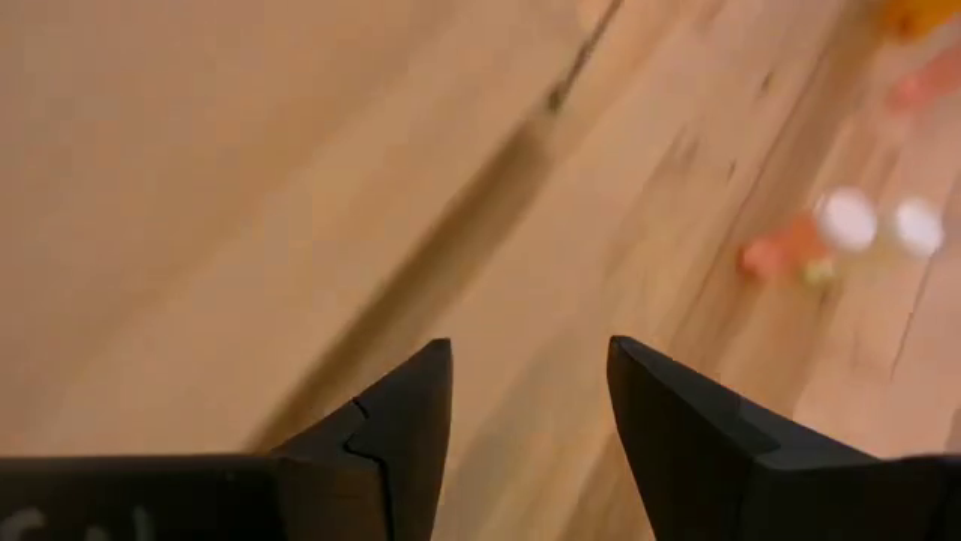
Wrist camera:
1. How far are the pincers' tips from the white cap at x=846, y=212, in cm? Return JSON.
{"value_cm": 19.4}
